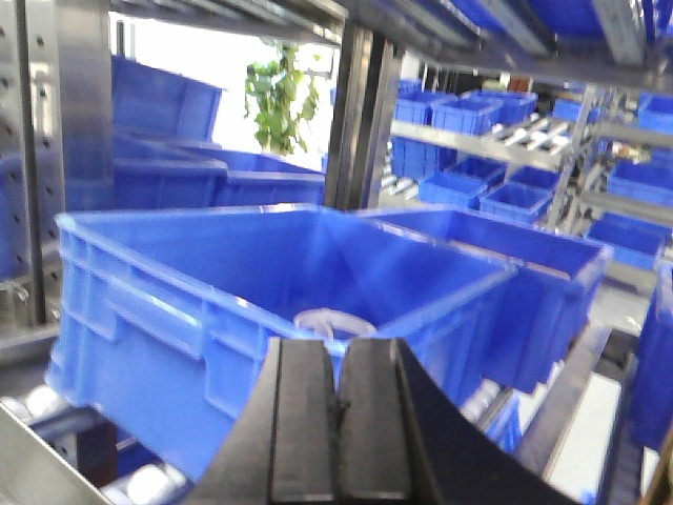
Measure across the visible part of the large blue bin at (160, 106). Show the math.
Actual span ≈ 15.5 cm
Edge pixels: (154, 133), (168, 72)
Apparent span = √((168 − 154)² + (133 − 72)²) = 63 px
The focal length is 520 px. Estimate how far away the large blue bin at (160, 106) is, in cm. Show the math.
Distance = focal length × actual span / apparent span = 520 × 15.5 / 63 = 127.9 cm
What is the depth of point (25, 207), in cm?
55.1
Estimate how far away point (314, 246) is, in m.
0.792
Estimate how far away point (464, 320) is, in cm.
52.8
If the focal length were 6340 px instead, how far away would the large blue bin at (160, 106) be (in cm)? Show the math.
Distance = focal length × actual span / apparent span = 6340 × 15.5 / 63 = 1559.8 cm
